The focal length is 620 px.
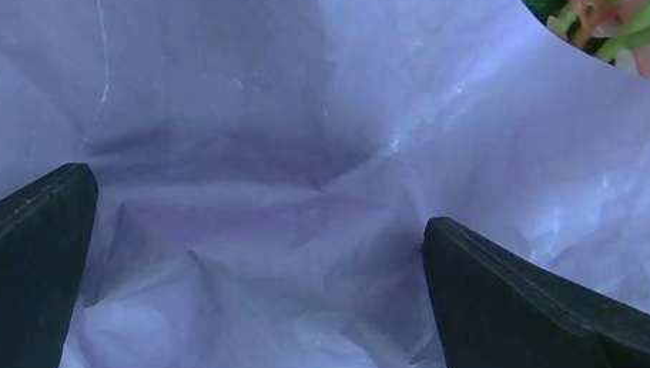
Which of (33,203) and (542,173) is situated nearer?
(33,203)

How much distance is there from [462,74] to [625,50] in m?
0.05

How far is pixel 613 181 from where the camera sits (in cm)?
15.4

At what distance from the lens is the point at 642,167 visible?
0.15 metres

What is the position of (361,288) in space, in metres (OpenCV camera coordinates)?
(0.008, 0.026, 0.156)

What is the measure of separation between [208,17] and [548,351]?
9.8 cm

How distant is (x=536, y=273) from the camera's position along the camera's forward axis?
107 mm

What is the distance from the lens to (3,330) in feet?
0.32

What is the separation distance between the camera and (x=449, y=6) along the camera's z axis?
0.14 metres

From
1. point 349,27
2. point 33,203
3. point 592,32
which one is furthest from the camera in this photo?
point 592,32

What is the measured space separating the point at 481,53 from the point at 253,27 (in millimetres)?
53

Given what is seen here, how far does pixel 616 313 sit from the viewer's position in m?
0.09

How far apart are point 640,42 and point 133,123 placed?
0.13 metres

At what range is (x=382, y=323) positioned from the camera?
0.16 metres

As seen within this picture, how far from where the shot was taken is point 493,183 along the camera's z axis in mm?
154

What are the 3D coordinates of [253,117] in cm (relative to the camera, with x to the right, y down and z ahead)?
(-1.8, -1.6, 14.8)

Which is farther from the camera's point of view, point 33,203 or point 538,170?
point 538,170

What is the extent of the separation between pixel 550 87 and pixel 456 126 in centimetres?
2.3

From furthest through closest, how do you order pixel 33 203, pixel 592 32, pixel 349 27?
pixel 592 32
pixel 349 27
pixel 33 203

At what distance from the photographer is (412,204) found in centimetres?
15.6

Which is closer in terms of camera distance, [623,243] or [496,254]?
[496,254]

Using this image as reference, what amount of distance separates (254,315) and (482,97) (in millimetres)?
77

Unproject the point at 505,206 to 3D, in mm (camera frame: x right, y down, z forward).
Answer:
(42, 5, 153)
